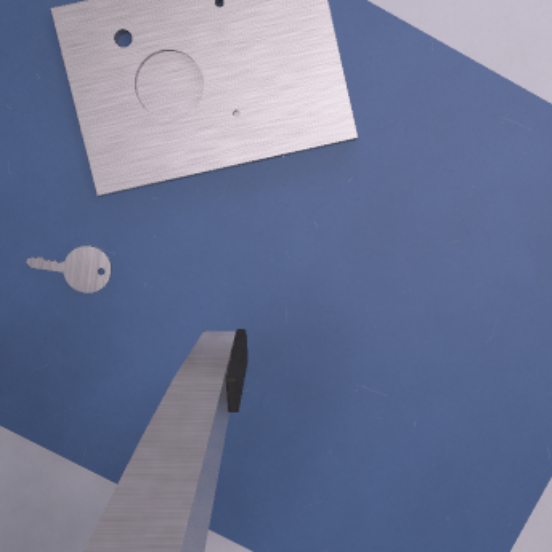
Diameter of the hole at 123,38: 0.010 m
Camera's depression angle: 84°
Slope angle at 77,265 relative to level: 0°
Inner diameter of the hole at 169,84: 0.037 m
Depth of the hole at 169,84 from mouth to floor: 0.005 m
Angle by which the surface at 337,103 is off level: 0°
